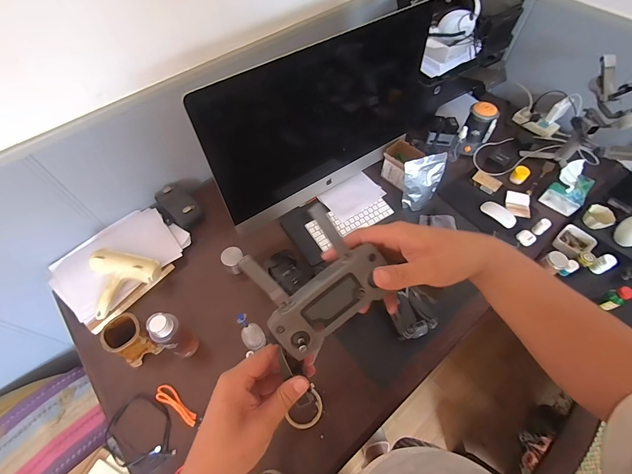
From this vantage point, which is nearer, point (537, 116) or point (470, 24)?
point (470, 24)

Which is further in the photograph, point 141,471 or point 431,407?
point 431,407

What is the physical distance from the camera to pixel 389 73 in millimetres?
1496

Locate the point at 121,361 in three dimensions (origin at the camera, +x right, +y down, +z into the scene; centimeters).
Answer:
(-49.6, 31.8, 80.7)

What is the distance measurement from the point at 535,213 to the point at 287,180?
864 millimetres

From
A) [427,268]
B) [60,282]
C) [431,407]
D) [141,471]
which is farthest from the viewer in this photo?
[431,407]

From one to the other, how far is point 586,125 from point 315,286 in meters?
1.187

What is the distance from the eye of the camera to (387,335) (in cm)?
84.6

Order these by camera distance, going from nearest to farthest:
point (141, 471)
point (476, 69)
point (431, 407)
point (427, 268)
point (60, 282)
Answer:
1. point (427, 268)
2. point (141, 471)
3. point (60, 282)
4. point (476, 69)
5. point (431, 407)

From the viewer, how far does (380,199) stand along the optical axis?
41.87 inches

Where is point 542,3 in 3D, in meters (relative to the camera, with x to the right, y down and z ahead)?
(0.865, -0.891, 1.208)

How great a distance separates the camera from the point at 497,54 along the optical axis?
3.992ft

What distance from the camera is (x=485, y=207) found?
1.061 meters

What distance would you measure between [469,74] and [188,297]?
1238mm

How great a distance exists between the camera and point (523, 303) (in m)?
0.331

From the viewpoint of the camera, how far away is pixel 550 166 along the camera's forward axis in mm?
1164

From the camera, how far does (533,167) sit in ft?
3.909

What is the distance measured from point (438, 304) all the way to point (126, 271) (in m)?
0.844

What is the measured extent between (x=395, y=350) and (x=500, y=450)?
3.256 ft

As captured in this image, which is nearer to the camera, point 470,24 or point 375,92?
point 470,24

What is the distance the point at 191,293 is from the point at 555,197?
1.204 m

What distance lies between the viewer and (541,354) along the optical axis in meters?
0.346

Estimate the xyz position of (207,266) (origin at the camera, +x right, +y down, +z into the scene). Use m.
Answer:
(-0.337, 0.091, 0.986)
